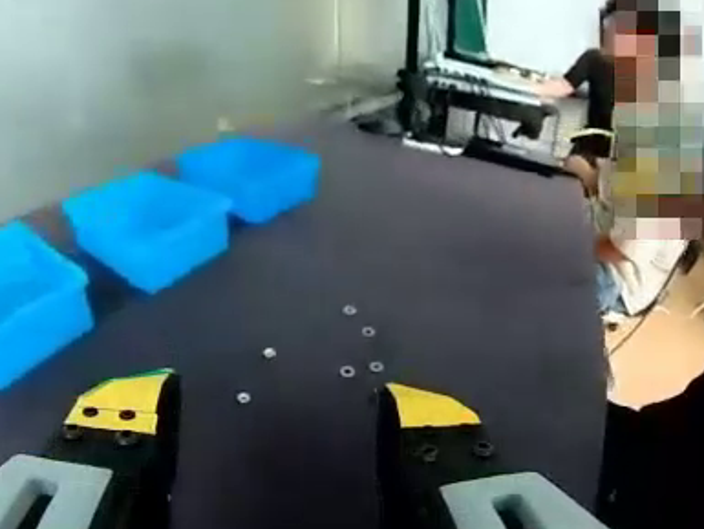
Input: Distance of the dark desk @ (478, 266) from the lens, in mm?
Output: 396 mm.
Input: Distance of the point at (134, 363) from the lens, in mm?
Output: 248 mm.
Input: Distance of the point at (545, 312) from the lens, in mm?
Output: 339 mm.
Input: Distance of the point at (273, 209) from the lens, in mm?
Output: 446 mm.
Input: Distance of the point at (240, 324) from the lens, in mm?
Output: 299 mm.
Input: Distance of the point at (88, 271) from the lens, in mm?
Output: 326 mm.
